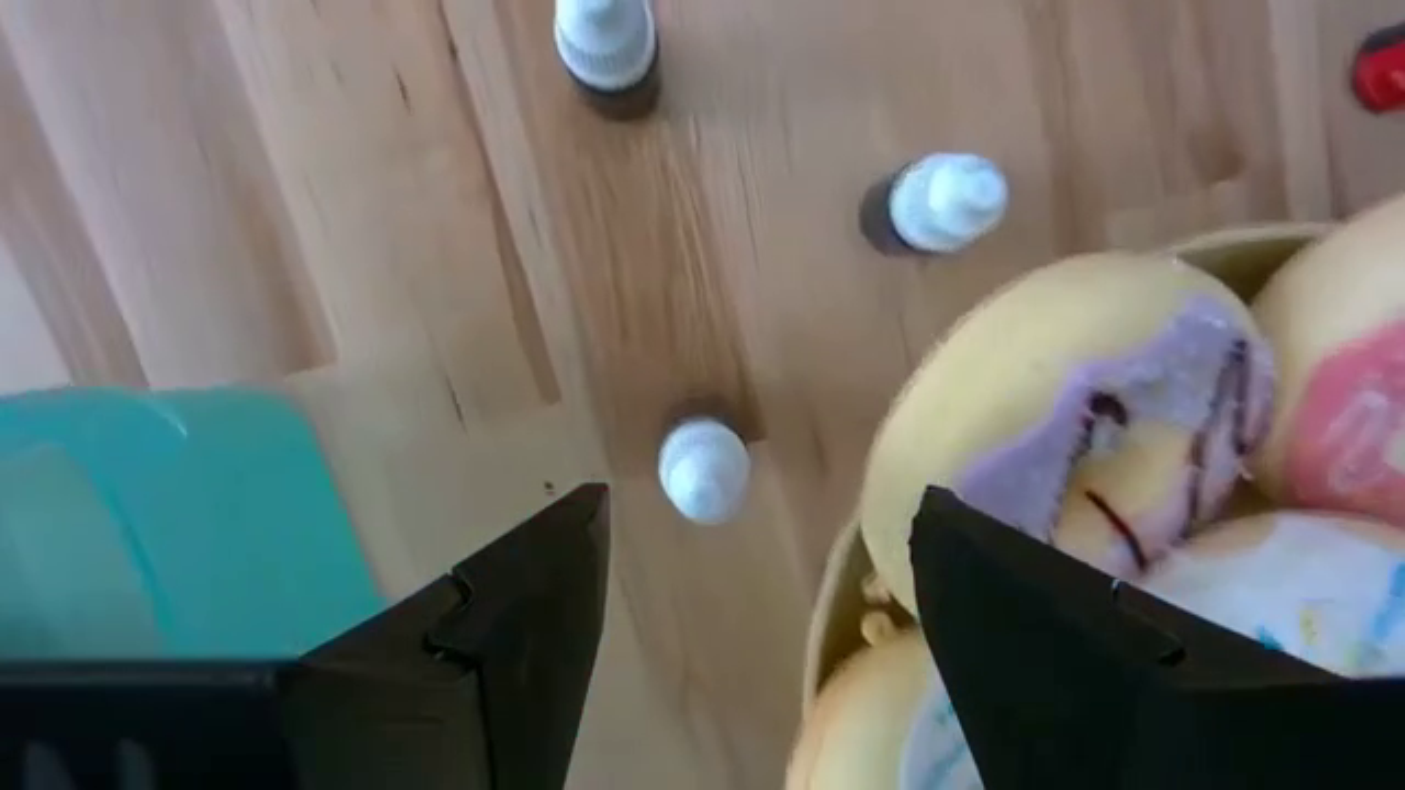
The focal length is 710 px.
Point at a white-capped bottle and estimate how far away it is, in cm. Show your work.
Position in the image: (703, 466)
Opposite edges: (703, 415), (703, 523)
Apparent size = 523 - 415 = 108 px
Physical size ≈ 2.2 cm
Depth = focal length × physical size / apparent size = 710 × 2.2 / 108 = 14.5 cm
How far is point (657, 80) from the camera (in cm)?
15.5
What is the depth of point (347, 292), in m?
0.159
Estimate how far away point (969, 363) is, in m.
0.117
